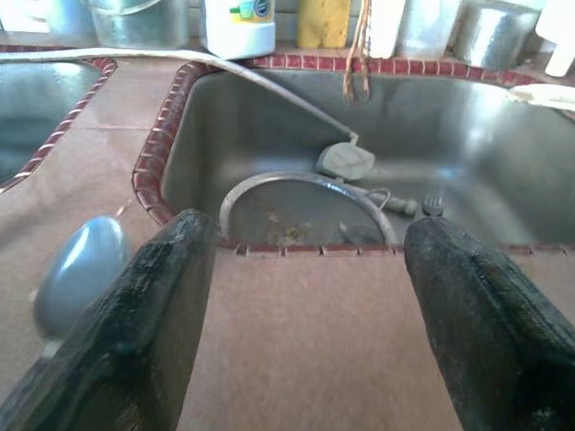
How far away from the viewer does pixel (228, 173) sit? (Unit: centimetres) around 48.6 centimetres
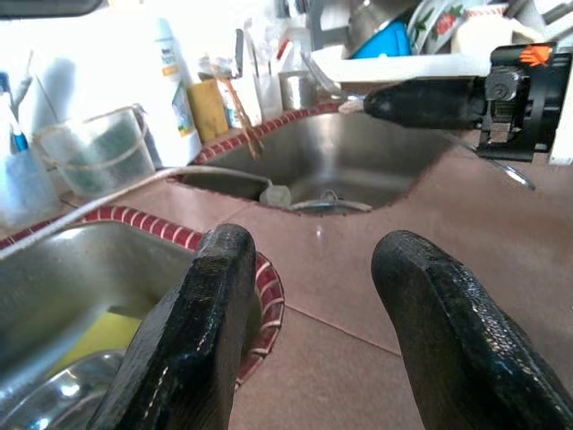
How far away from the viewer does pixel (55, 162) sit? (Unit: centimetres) around 39.7 centimetres
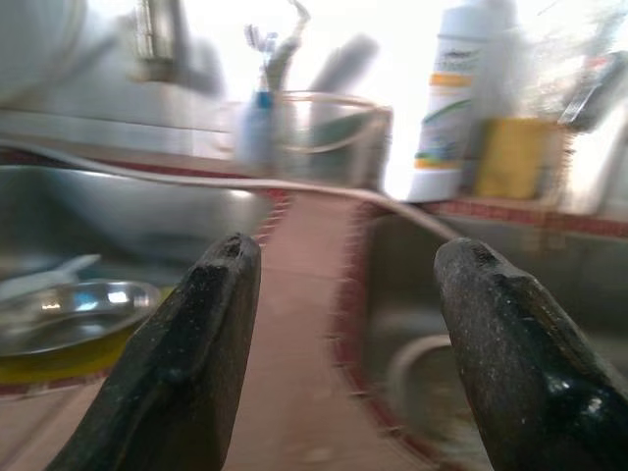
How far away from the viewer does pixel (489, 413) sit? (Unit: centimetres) around 7.2 centimetres
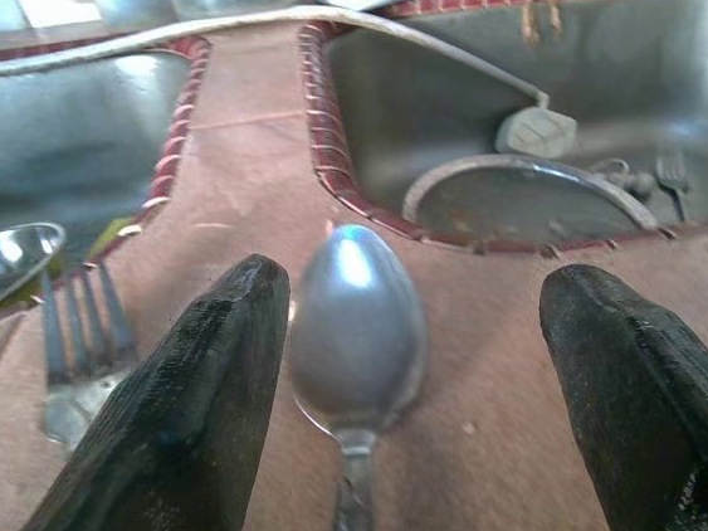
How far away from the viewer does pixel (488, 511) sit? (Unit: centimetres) around 10.1 centimetres
